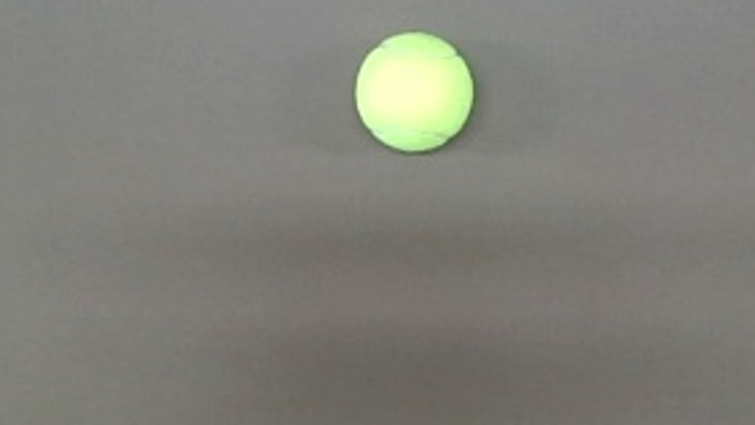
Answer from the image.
To pick up the yellow-green tennis ball near column 415, row 82, how wide is it across?
Approx. 6.6 centimetres
